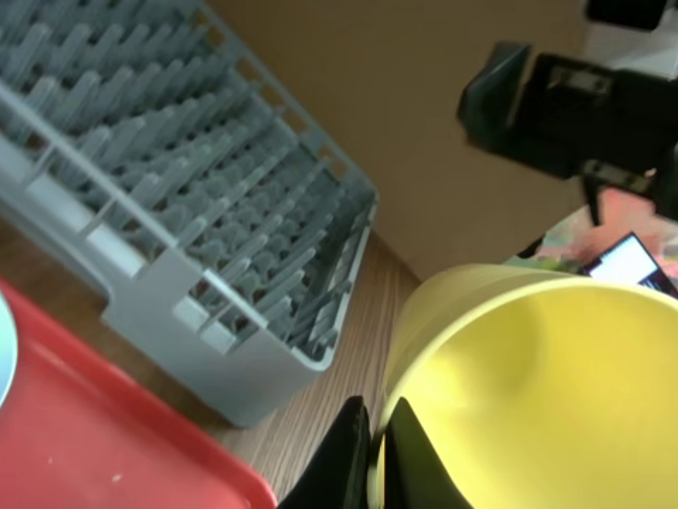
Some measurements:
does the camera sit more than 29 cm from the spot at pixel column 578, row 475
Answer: no
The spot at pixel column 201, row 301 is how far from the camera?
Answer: about 37.6 cm
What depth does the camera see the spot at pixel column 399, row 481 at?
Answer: about 6.1 cm
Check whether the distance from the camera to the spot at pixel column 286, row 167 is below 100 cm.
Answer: yes
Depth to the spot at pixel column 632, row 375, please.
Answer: about 11.6 cm
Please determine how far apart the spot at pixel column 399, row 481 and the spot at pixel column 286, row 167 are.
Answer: about 66.9 cm
